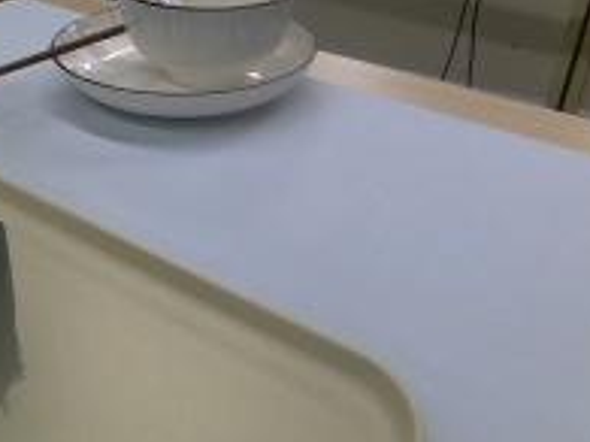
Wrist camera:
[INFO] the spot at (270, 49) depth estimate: 41.5 centimeters
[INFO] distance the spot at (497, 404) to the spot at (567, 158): 20.1 centimeters
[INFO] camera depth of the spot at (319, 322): 26.8 centimeters
